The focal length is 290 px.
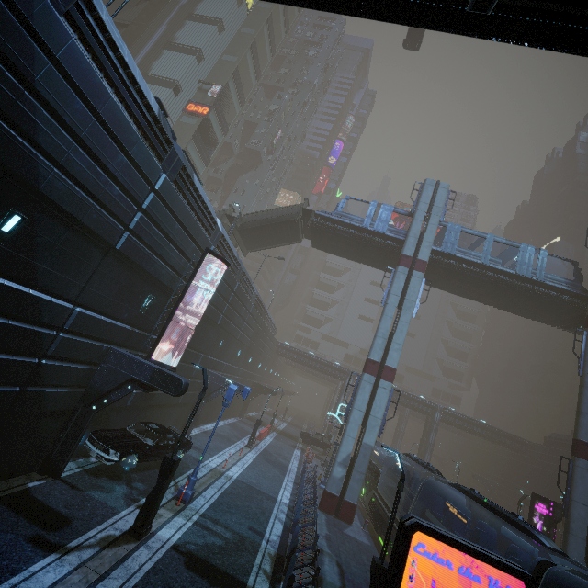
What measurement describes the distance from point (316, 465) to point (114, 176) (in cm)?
2467

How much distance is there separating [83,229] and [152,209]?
283 centimetres

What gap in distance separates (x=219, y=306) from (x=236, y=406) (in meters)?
21.2

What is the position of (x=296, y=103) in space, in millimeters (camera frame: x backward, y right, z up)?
(-61031, 477, 39575)

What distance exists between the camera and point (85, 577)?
24.6 feet

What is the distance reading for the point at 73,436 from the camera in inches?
444

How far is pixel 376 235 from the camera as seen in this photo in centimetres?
2617

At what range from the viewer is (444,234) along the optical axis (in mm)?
28453

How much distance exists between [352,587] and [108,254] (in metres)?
16.2

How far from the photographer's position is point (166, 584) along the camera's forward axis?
27.3 ft

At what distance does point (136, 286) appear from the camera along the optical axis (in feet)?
41.6

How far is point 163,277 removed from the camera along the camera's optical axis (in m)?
13.9

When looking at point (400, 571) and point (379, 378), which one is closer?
point (400, 571)

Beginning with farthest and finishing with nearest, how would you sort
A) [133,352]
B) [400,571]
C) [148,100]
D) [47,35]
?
[133,352]
[148,100]
[47,35]
[400,571]

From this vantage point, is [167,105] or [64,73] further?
[167,105]

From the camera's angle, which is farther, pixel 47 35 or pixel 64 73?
pixel 64 73

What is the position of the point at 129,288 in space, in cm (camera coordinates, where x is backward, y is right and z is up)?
(-1232, -691, 21)

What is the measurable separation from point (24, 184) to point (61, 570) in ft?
32.2

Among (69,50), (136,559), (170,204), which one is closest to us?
(69,50)

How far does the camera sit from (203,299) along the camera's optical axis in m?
18.5

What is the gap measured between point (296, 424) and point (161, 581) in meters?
51.9

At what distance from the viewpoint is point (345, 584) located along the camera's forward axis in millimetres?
11930

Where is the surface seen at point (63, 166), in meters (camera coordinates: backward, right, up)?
(-8.07, -6.32, 3.49)
